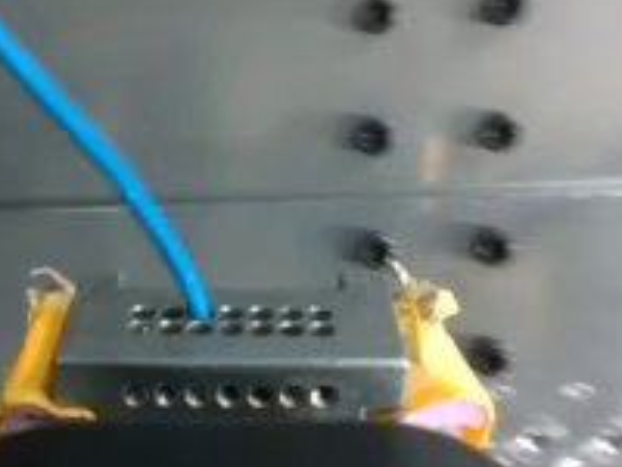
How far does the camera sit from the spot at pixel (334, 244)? 275 millimeters
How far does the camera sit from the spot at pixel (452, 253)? 271 millimeters
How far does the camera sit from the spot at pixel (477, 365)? 278 millimeters
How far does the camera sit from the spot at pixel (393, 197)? 269 millimeters
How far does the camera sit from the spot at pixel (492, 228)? 268 millimeters
